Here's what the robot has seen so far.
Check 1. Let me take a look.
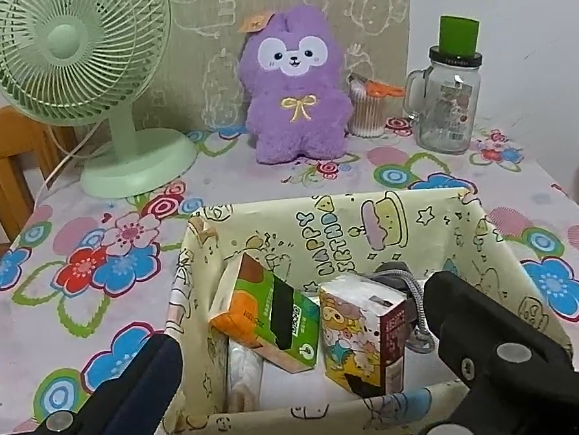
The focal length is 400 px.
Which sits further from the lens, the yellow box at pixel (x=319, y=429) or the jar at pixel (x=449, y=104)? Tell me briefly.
Farther: the jar
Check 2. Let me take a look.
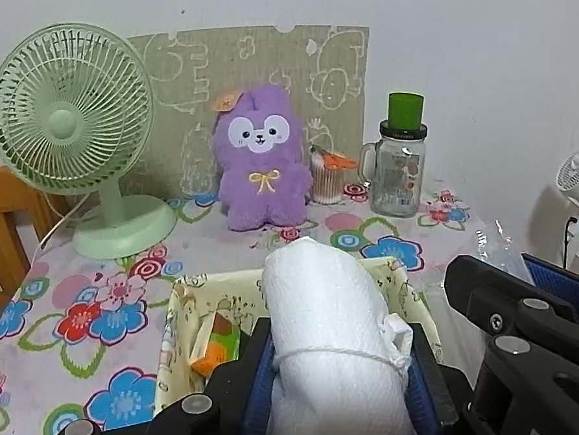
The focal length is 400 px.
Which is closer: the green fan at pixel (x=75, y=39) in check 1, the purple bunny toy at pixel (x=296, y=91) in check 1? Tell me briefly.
Closer: the green fan
